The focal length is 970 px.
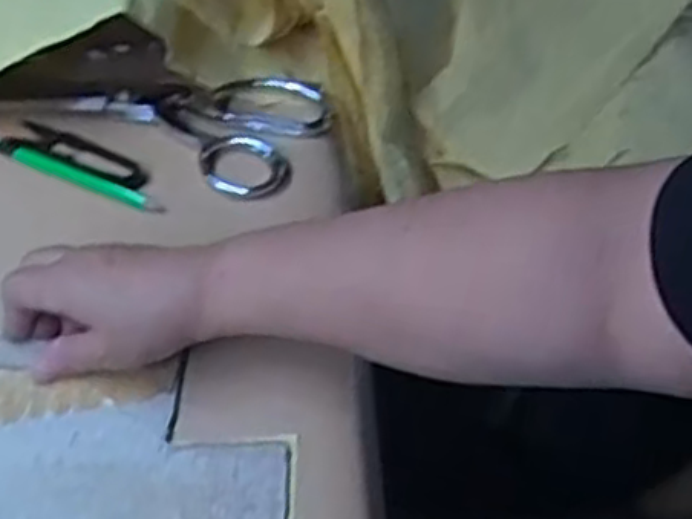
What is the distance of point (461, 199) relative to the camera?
406mm

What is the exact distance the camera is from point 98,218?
0.536 m

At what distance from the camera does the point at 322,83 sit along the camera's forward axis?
586 mm

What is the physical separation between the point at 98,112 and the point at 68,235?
88 millimetres

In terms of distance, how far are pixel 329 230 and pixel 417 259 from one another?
46 mm

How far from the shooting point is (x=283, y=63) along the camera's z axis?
1.934 feet

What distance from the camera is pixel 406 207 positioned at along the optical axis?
1.365ft

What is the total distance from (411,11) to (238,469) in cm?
30.7

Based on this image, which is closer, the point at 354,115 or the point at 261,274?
the point at 261,274

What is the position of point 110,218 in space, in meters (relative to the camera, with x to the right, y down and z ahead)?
(-0.130, -0.023, 0.536)

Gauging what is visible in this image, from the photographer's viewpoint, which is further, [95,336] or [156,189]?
[156,189]

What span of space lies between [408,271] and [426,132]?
21.7 cm

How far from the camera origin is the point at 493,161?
60.8cm

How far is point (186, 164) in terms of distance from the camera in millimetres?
551

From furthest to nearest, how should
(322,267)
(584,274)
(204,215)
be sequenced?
(204,215) → (322,267) → (584,274)

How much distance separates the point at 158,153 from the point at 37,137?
8.1 centimetres

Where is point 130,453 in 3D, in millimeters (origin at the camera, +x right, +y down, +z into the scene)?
(-99, 89, 442)

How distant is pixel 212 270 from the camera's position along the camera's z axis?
43.2 centimetres

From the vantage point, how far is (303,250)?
424mm

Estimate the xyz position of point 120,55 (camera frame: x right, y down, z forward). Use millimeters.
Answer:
(-142, -128, 613)

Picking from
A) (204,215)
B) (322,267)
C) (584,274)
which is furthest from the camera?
(204,215)

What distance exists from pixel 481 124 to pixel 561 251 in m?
0.254

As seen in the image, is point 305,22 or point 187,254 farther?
point 305,22
